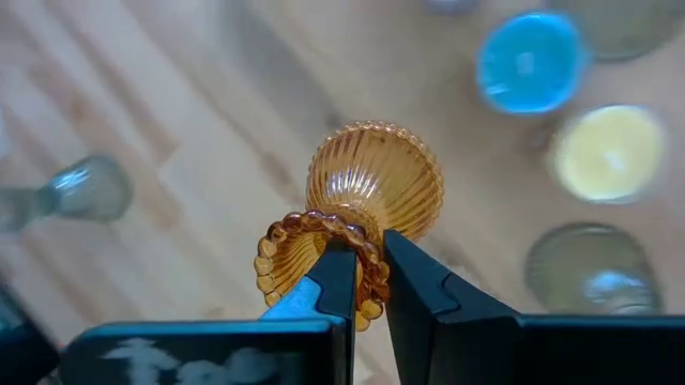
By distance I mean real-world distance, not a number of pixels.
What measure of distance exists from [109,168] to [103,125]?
43 millimetres

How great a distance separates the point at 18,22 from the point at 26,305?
328 millimetres

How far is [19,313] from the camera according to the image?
0.43m

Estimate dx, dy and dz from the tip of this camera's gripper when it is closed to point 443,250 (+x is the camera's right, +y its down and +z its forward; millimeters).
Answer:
(72, 31, 171)

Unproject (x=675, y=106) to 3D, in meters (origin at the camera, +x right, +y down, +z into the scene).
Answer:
(0.187, -0.046, 0.192)

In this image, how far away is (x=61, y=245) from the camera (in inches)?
15.43

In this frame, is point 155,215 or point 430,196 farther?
point 155,215

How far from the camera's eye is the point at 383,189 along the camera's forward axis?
13.1cm

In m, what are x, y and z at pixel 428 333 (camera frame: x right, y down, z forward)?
(0.016, 0.026, 0.062)

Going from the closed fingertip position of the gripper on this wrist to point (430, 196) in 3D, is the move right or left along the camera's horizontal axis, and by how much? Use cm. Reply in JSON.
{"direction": "right", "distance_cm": 2.8}

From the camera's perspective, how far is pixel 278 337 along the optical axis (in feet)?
0.11

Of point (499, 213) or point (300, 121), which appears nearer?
point (499, 213)

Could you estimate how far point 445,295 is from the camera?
66mm

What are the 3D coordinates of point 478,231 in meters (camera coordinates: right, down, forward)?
(0.092, 0.028, 0.232)

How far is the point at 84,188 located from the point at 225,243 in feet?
0.47

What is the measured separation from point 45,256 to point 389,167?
1.501 feet

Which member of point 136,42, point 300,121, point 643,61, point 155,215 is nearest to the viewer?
point 643,61

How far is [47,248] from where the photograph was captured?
39.9 centimetres

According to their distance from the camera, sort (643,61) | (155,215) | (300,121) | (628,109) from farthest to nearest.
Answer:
(155,215) > (300,121) > (643,61) > (628,109)

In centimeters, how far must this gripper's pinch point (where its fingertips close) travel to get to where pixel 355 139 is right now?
5.7

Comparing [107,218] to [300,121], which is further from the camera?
[107,218]

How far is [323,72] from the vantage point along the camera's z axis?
0.23 metres

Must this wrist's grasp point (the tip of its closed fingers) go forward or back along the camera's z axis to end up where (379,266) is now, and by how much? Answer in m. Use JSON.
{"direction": "back", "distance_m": 0.021}

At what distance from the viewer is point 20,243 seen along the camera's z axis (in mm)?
408

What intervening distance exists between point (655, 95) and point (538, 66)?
0.08 meters

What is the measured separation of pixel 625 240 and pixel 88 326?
531 mm

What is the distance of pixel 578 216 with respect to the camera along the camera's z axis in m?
0.21
